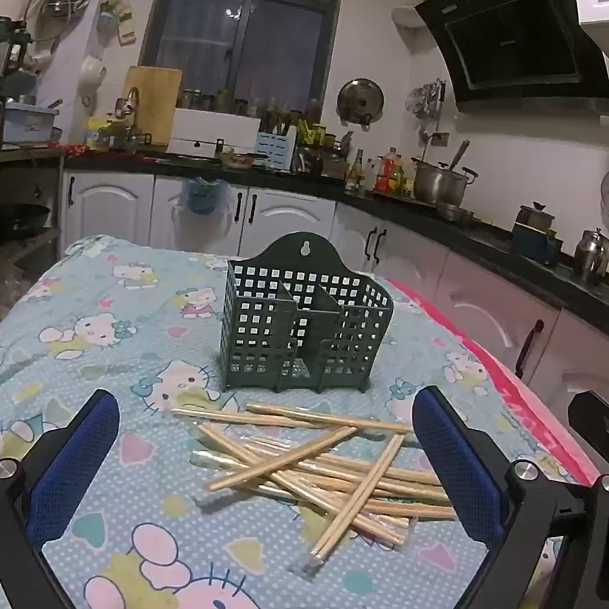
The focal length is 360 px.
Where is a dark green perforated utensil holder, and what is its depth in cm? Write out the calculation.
Pixel: (308, 329)
Edge pixels: (303, 387), (311, 233)
Span in pixels = √((311 − 303)² + (387 − 233)²) = 154 px
True span ≈ 17.7 cm
Depth = focal length × true span / span in pixels = 360 × 17.7 / 154 = 41.4 cm
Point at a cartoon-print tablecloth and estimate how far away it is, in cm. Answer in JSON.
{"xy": [121, 347], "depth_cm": 40.7}
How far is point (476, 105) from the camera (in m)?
1.261
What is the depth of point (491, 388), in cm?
44.7
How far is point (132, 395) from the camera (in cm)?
32.7
